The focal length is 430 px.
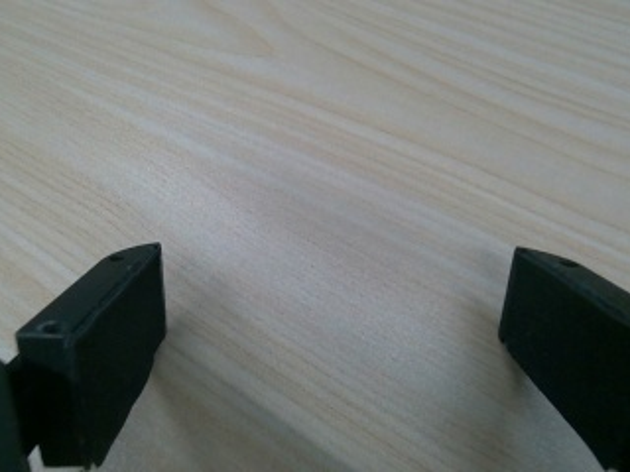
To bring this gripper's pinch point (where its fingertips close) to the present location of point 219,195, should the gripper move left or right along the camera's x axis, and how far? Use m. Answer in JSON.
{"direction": "left", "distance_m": 0.030}

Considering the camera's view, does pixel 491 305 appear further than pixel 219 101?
No

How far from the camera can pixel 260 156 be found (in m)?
0.129

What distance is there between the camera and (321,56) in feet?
0.496

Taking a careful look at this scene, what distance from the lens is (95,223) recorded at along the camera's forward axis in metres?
0.115

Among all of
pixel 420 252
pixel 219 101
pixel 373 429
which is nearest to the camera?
pixel 373 429

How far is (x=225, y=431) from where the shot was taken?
92mm

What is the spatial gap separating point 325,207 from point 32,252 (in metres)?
0.080

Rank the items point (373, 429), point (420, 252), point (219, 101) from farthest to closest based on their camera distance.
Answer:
point (219, 101), point (420, 252), point (373, 429)

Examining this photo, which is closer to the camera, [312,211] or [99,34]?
[312,211]

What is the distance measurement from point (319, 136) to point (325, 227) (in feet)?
0.106

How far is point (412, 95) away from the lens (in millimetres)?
144

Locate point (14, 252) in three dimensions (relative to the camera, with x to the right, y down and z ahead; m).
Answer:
(-0.081, 0.005, 0.110)

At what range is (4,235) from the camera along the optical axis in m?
0.112

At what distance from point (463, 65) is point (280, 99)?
65 millimetres

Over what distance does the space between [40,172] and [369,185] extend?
0.097m

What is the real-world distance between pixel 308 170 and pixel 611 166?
9.1cm

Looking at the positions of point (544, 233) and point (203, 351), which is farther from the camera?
point (544, 233)

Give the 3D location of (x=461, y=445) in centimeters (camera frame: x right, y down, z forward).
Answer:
(3.2, 4.5, 9.4)

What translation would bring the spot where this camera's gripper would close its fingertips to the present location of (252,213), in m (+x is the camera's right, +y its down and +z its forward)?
(-0.020, -0.013, 0.007)

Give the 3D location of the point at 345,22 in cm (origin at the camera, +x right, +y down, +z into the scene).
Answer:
(1.1, -8.0, 16.0)

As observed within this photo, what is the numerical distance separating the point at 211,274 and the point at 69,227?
0.140 ft

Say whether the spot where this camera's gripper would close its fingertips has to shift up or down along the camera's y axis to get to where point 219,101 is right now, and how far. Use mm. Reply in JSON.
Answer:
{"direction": "up", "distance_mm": 51}

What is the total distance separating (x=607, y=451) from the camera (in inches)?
2.61

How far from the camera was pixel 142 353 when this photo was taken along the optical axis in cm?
7.8

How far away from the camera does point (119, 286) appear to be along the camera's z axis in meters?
0.068

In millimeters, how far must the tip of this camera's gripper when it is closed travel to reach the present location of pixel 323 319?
16
